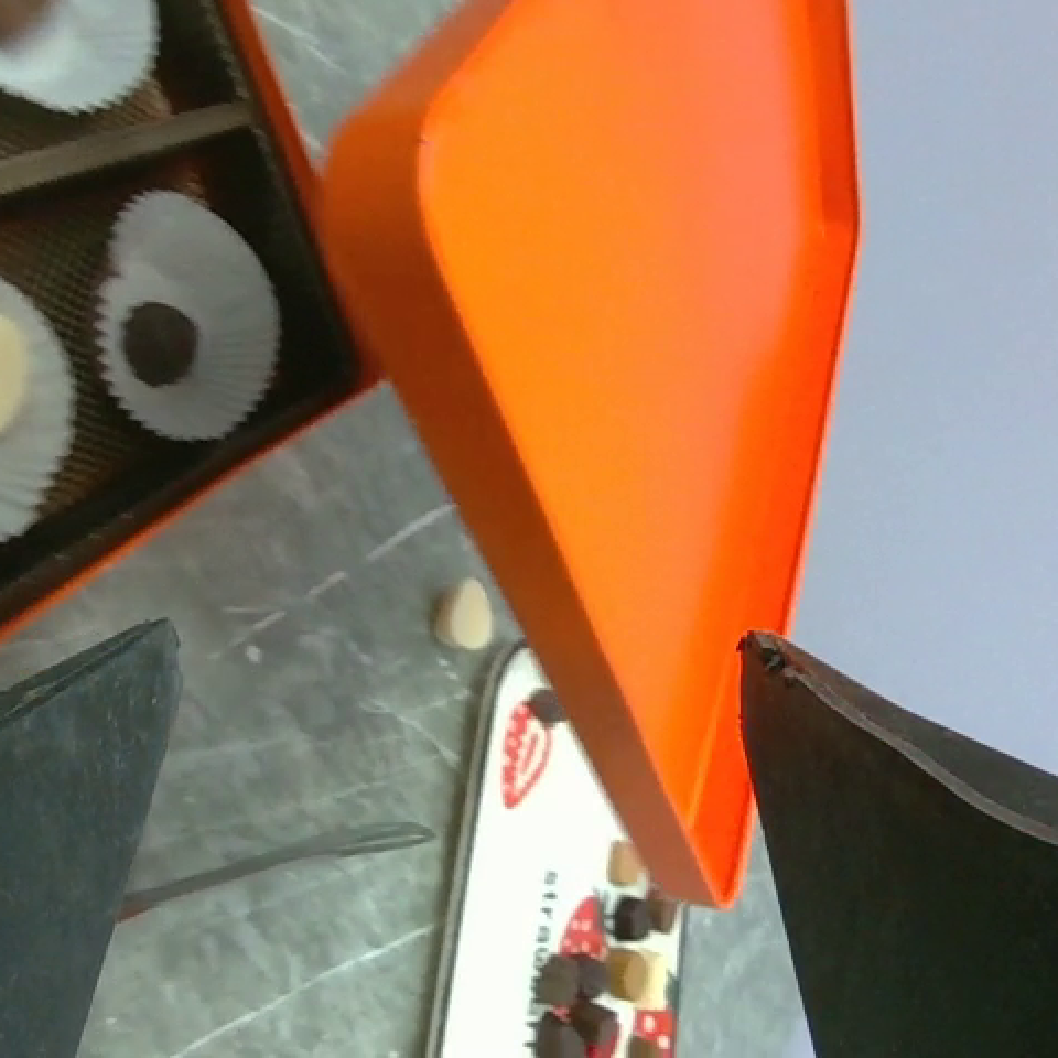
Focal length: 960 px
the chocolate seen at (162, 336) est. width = 0.026 meters
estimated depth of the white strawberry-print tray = 0.525 meters
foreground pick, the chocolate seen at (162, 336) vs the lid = the lid
